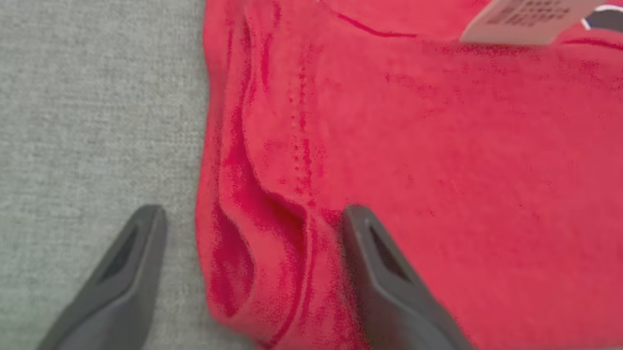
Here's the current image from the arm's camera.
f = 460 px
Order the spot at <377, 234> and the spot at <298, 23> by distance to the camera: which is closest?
the spot at <377, 234>
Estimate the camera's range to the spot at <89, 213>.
3.8 inches
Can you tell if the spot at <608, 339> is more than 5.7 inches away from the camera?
no
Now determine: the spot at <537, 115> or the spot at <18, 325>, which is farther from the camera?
the spot at <537, 115>
